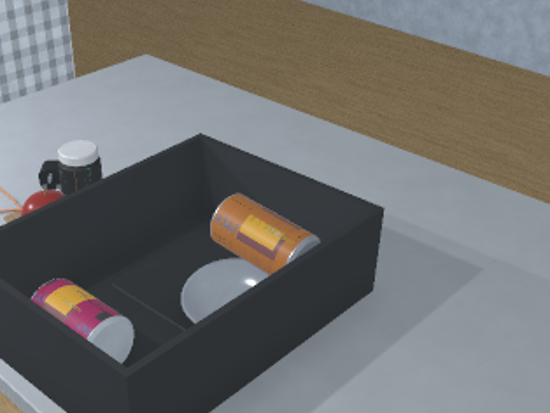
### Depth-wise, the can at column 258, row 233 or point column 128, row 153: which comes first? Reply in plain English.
The can at column 258, row 233 is nearer.

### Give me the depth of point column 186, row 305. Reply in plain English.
Approximately 0.927 meters.

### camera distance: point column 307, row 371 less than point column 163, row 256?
Yes

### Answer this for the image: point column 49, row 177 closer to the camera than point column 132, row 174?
No

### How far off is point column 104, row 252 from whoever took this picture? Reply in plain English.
The depth is 1.035 meters.

